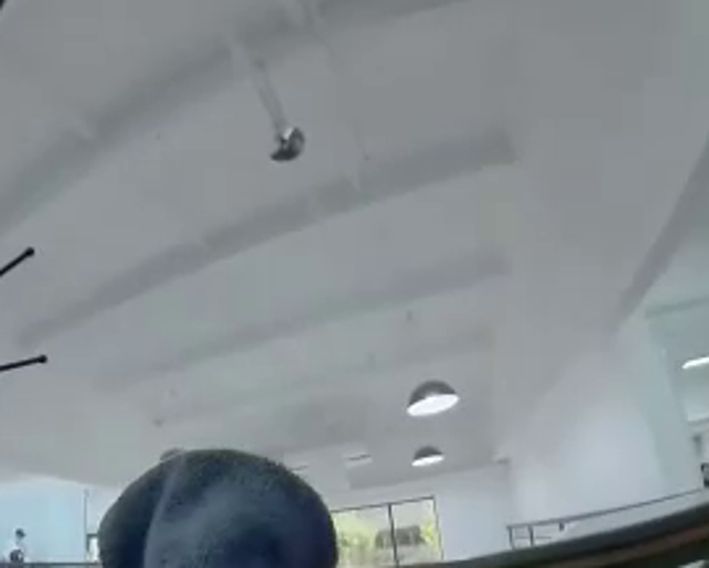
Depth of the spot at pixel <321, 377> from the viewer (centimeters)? 608.0 centimeters
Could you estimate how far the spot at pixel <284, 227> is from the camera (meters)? 4.153 meters
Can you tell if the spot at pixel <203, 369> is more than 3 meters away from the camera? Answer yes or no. Yes
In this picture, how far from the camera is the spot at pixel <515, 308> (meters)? 5.717 meters
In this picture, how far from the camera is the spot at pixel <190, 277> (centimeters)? 415.5 centimeters
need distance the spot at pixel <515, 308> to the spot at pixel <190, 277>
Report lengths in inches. 165.8 inches
